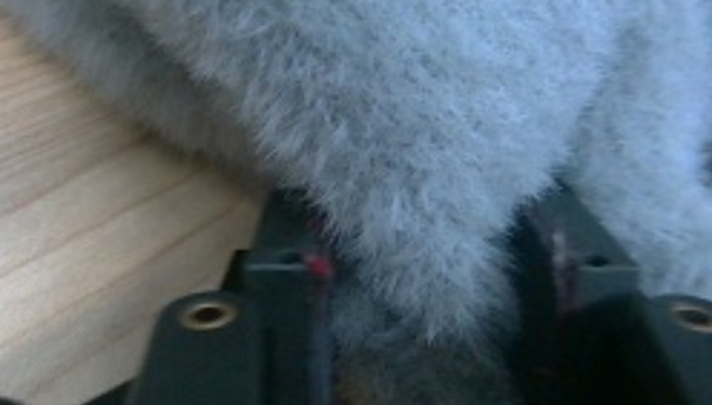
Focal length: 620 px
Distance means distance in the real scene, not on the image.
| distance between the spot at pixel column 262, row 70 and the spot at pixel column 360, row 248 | 1.0 inches |
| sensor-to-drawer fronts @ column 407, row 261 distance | no drawer fronts in view |
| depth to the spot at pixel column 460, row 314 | 3.2 inches |
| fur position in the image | column 391, row 70 |
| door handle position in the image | door handle not visible |
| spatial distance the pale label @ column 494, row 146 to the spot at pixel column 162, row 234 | not in this picture |
